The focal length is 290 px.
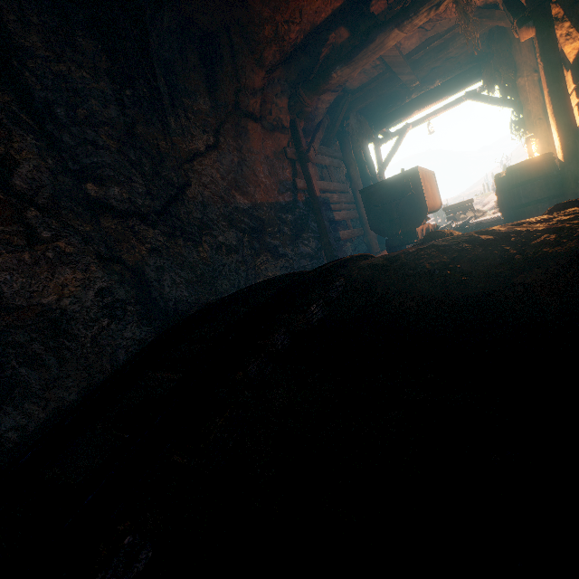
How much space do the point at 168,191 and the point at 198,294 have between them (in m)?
1.70

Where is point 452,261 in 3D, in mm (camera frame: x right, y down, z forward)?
(843, -147, 1494)

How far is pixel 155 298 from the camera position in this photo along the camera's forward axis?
3654 mm

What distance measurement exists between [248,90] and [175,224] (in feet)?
10.1

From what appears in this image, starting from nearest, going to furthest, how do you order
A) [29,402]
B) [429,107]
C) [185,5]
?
[29,402]
[185,5]
[429,107]

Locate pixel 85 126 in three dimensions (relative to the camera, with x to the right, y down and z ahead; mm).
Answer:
(-2513, -2012, 3566)

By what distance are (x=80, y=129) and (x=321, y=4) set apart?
167 inches

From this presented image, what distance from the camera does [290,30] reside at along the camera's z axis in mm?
4887

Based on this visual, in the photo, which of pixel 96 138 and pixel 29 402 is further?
pixel 96 138

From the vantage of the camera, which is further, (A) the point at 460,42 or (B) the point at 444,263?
(A) the point at 460,42

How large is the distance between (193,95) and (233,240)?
2532mm

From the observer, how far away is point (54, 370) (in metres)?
2.78

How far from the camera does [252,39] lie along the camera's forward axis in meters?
4.86

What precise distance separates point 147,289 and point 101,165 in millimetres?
1641

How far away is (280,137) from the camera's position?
639 cm

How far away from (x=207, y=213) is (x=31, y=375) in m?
3.32

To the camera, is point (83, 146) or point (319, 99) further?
point (319, 99)

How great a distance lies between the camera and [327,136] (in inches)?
316

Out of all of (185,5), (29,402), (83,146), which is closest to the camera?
(29,402)

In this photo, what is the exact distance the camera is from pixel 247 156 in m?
5.86

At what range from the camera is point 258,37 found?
484 centimetres

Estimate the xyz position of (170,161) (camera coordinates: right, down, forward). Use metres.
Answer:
(-1.85, -1.99, 4.49)

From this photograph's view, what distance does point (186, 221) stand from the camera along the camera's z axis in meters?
4.57
